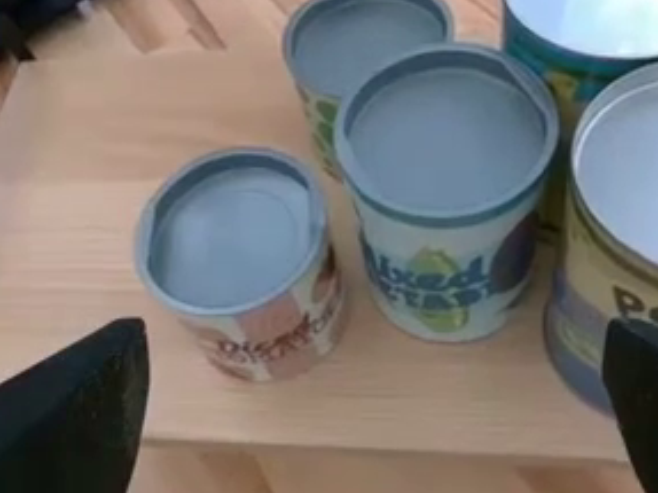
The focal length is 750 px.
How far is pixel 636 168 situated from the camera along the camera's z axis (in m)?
0.190

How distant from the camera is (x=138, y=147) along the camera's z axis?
346mm

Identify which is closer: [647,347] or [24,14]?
[647,347]

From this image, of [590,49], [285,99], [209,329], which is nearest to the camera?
[590,49]

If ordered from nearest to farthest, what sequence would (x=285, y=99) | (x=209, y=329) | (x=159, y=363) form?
(x=209, y=329)
(x=159, y=363)
(x=285, y=99)

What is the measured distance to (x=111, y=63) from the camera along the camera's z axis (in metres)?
0.379

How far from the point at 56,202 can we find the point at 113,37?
330mm

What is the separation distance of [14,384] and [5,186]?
29.4cm

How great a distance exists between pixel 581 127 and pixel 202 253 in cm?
12.6

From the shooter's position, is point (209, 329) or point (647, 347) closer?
point (647, 347)

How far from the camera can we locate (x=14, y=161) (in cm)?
35.4

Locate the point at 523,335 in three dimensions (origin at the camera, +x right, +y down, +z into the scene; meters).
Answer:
(0.070, 0.032, 0.270)

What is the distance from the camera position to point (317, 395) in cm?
26.9

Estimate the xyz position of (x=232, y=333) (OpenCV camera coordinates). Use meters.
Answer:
(-0.031, 0.028, 0.239)

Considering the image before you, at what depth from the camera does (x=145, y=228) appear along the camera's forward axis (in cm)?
24.7

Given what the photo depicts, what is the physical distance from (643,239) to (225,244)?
13.0 cm

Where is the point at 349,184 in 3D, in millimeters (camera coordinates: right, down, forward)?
(6, -18, 216)

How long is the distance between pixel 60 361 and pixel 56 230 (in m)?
0.258

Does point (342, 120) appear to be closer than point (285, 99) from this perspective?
Yes

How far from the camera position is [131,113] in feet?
1.176

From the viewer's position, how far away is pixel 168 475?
0.415 metres

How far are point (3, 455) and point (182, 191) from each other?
0.199 m

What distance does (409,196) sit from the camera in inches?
8.51
